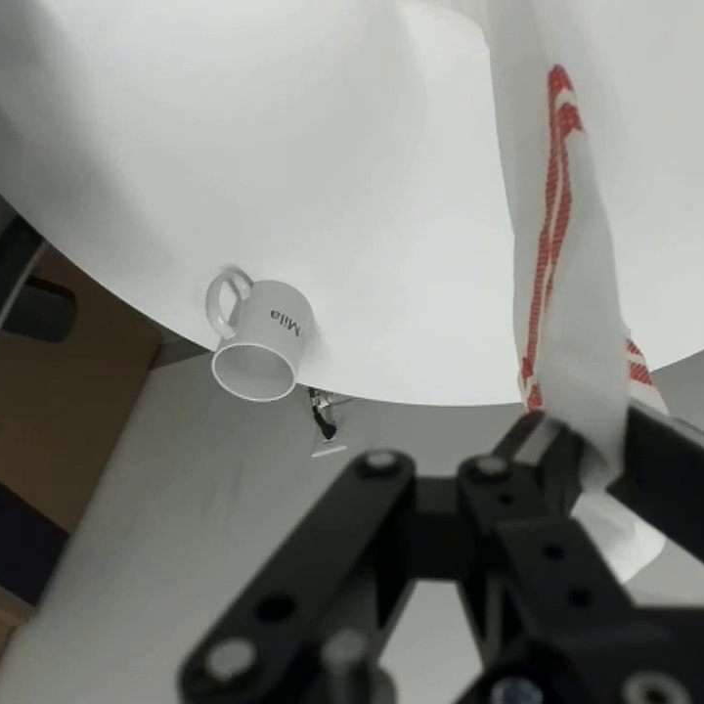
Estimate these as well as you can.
Width-wise, the white mug comes in at 9 centimetres.
In this image, the depth of the white mug is roughly 70 centimetres.
